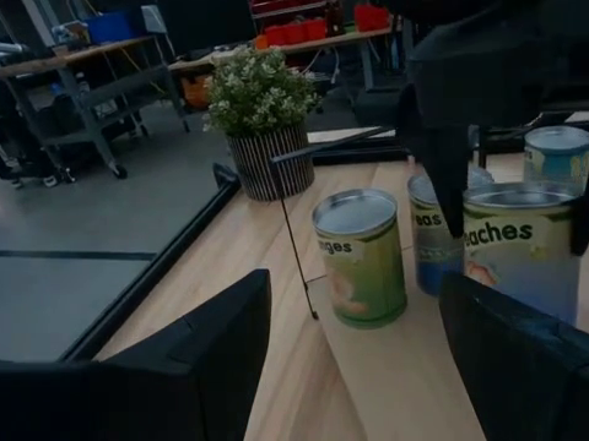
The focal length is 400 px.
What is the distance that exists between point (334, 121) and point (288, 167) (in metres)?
2.81

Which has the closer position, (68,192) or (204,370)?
(204,370)

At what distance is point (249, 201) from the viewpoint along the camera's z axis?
2.275 feet

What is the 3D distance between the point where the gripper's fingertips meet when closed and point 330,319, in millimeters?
253

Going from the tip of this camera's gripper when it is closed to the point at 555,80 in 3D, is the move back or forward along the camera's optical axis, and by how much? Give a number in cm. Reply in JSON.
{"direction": "forward", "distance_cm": 2.7}

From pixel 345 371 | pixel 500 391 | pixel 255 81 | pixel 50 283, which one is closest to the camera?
pixel 500 391

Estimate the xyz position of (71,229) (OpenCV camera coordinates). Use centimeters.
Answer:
(-154.8, 6.5, 290.0)

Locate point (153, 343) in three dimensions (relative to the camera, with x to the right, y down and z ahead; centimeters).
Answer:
(-2.3, 2.0, 6.7)

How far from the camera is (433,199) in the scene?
296mm

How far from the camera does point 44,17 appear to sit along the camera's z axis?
4282mm

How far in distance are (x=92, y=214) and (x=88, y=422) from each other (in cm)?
333.1

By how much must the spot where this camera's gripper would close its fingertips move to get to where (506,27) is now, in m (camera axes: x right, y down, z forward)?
(0.063, -0.095, 0.039)

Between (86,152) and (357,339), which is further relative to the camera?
(86,152)

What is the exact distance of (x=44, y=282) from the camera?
235.8 cm

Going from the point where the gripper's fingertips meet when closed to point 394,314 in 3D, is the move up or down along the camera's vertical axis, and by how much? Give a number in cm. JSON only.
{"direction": "down", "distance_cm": 5.9}

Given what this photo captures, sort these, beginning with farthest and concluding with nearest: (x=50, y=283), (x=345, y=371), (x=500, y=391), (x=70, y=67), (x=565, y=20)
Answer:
(x=70, y=67) > (x=50, y=283) > (x=345, y=371) > (x=565, y=20) > (x=500, y=391)

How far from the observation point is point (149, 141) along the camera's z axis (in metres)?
4.36

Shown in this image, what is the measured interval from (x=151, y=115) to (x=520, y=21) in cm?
563.1

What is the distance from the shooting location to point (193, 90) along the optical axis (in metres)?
3.99

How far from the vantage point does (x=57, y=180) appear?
387.4 cm

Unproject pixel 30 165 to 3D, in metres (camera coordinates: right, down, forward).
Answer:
(-2.418, -0.501, 3.842)

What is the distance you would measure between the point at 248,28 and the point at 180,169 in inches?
54.06

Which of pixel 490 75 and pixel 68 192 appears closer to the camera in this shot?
pixel 490 75

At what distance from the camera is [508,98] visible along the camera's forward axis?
0.472 feet

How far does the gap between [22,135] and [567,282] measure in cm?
440.4

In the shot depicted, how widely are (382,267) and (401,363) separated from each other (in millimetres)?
75

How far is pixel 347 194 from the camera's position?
33.2cm
